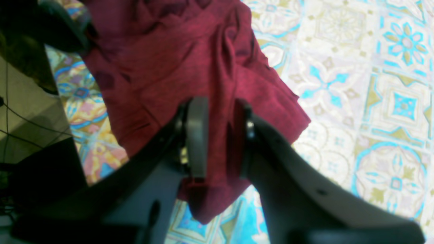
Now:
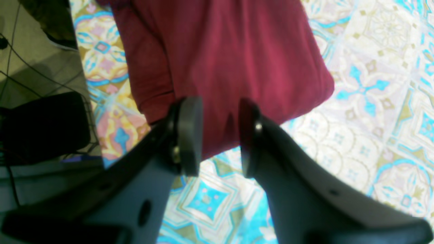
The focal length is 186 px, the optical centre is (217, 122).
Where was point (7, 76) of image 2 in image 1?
[7, 134]
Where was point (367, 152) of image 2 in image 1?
[342, 142]
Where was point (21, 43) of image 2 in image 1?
[17, 100]
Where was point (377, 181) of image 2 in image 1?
[358, 168]
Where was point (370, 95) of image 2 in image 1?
[333, 88]
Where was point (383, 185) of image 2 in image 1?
[365, 172]
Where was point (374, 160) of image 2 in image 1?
[350, 149]
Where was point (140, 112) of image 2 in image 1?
[121, 147]
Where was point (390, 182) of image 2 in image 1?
[373, 167]
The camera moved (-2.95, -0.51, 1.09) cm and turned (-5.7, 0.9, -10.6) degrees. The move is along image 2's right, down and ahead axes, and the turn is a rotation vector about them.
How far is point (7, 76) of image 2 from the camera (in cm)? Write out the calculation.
Match in image 1: (7, 134)
Lens distortion: too large to triangulate
Depth ≈ 95.0 cm
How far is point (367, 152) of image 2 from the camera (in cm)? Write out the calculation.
Match in image 1: (342, 142)
Lens distortion: small
Without the rotation = (342, 142) rotated by (5.7, -0.9, 10.6) degrees = (332, 145)
Disparity in x = 332 - 367 = -35 px
Pixels from centre = 332 - 217 = 115 px
Depth = (focal length * move right - pixels from centre * move ahead) / disparity = (186 * (-2.95) - 115 * 1.09) / (-35) = (-548.7 - 125.35) / (-35) = -674.05 / (-35) = 19.3 cm
